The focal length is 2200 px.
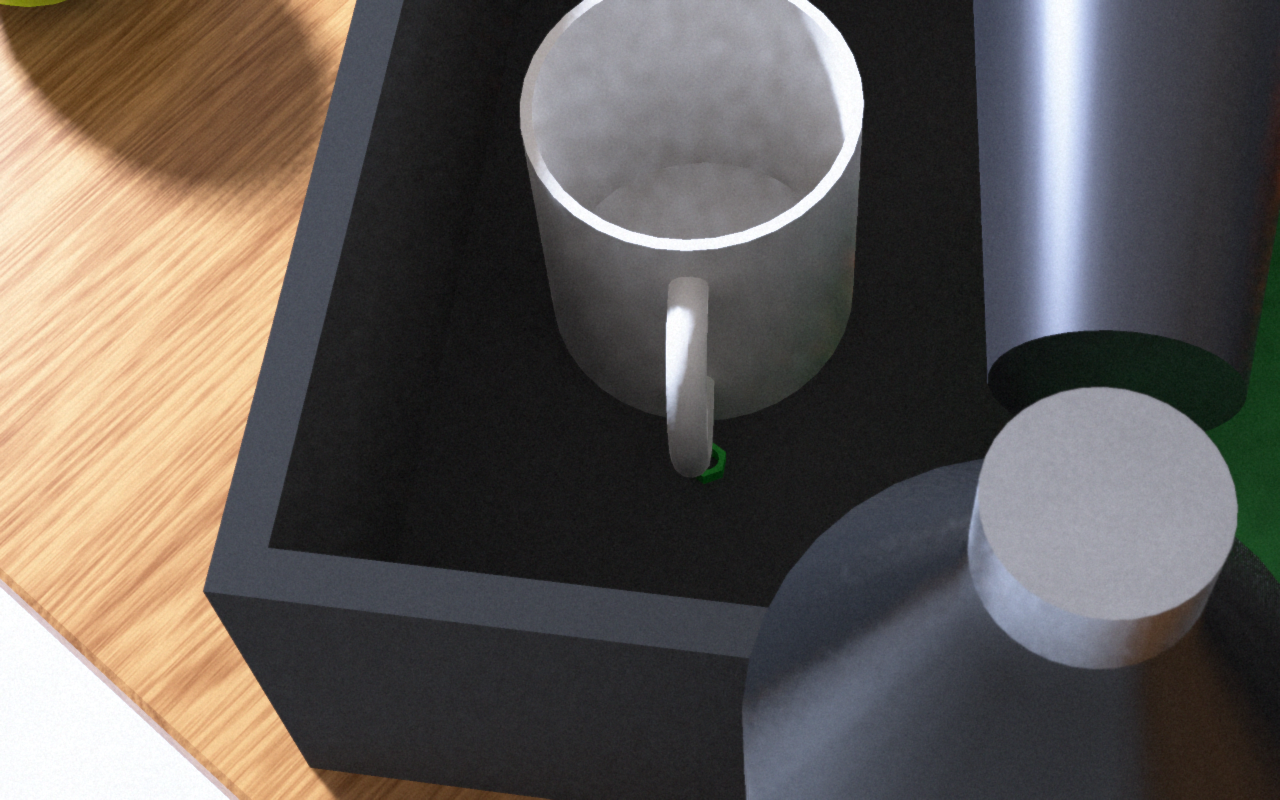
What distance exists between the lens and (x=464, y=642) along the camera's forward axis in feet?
1.548

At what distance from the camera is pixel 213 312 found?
25.19 inches

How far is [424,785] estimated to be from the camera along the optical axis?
570 mm

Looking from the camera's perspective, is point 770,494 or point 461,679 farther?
point 770,494

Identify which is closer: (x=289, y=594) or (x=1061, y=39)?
(x=289, y=594)

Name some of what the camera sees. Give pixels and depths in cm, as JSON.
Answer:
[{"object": "cup", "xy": [1127, 196], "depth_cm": 50.0}]

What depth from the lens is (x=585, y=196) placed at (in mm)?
630

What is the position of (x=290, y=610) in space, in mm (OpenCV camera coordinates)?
(-75, 45, 470)

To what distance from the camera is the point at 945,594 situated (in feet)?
0.930

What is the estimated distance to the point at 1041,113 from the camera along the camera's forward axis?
51.8 centimetres

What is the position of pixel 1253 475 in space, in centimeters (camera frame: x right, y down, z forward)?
(16.4, 2.0, 59.0)

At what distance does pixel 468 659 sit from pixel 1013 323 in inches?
5.77

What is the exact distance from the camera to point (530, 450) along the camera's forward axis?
0.610m

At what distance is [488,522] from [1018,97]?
0.185m

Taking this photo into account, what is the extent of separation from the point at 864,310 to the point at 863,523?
30.0cm

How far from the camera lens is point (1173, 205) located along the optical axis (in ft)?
1.637

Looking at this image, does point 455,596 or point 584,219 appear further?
point 584,219

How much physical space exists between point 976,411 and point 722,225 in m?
0.092
